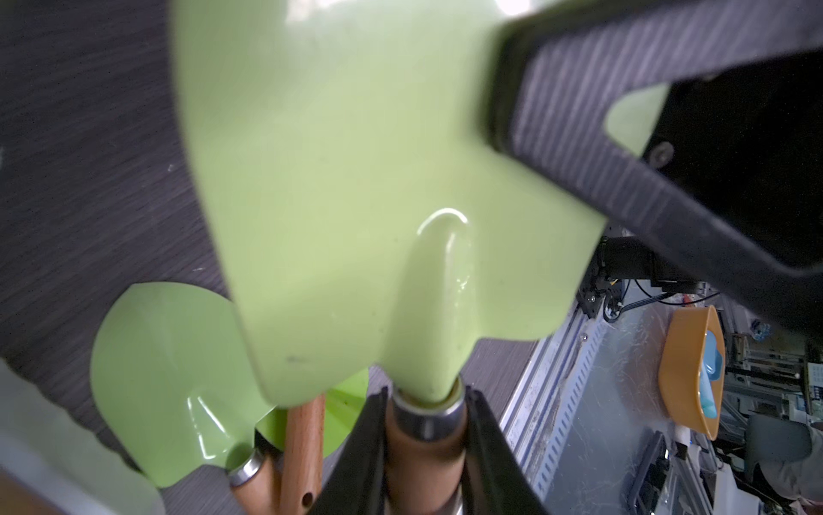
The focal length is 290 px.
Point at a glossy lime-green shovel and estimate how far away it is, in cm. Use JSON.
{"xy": [181, 404], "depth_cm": 14.9}
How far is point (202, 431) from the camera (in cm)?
15.1
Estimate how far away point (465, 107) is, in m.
0.042
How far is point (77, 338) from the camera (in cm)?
13.9
